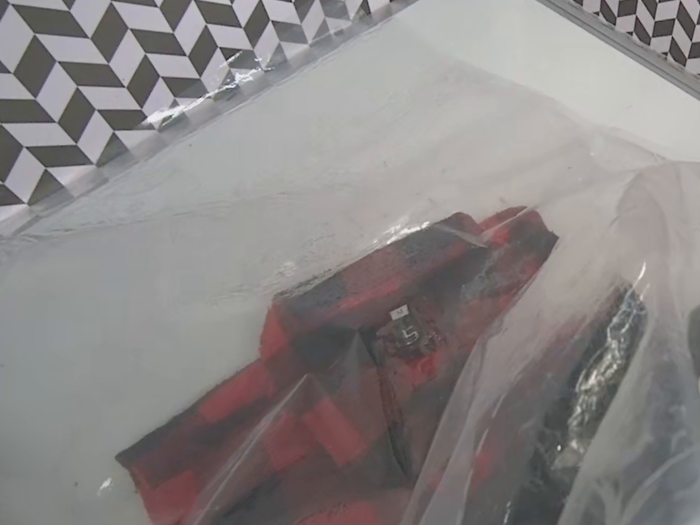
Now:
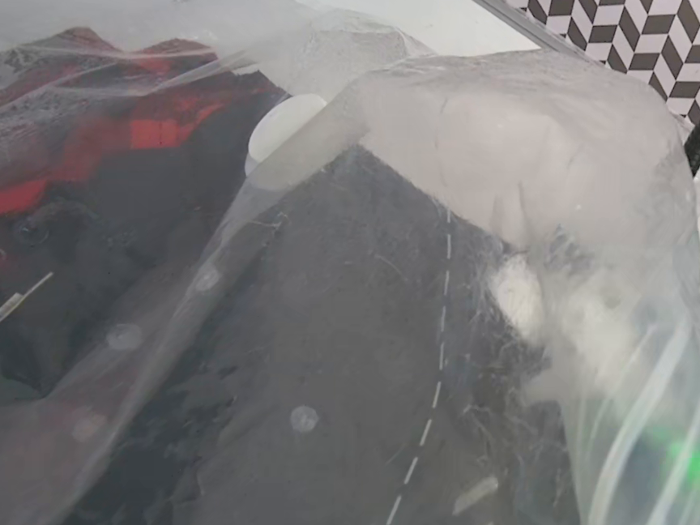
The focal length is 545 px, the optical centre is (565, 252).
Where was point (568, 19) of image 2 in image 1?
out of view
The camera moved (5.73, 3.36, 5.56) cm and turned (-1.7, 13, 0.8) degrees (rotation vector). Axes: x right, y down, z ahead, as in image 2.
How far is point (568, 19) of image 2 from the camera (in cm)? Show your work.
Match in image 1: out of view, so can't triangulate
Estimated depth ≈ 57.4 cm
